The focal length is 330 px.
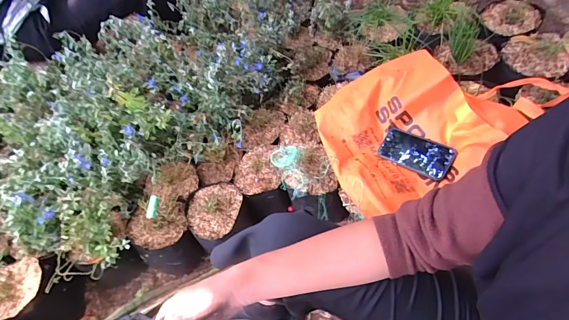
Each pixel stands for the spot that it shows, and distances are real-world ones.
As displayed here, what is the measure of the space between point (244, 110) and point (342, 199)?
36.3 centimetres

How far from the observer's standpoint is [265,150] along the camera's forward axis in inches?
35.25

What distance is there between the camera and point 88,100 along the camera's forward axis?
3.005 ft

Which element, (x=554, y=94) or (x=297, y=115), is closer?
(x=554, y=94)

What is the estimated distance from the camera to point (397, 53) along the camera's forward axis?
2.982ft

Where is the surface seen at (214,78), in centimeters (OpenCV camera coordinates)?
(-18.5, -21.3, 86.7)

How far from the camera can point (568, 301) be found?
0.219 meters

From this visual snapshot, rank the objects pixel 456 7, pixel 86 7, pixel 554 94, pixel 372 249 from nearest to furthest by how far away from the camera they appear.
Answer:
pixel 372 249, pixel 554 94, pixel 456 7, pixel 86 7

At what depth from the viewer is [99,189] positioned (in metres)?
0.783

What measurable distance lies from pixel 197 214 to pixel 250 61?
444 millimetres

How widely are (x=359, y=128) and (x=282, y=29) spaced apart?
444mm

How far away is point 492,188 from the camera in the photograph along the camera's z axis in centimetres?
28.9

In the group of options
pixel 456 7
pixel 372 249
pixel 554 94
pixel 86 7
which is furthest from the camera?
pixel 86 7

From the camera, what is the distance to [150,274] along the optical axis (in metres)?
0.871

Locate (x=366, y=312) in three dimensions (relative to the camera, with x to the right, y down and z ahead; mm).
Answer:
(108, 200, 435)

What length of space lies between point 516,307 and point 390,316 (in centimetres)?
19.2

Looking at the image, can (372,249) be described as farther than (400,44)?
No

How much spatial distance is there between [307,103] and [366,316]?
26.23 inches

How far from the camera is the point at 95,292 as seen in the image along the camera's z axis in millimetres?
874

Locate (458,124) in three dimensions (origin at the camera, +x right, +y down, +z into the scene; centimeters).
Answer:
(35.5, -7.3, 67.3)

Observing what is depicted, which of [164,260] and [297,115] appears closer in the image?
[164,260]

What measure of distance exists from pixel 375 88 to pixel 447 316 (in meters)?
0.516

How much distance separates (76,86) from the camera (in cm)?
87.2
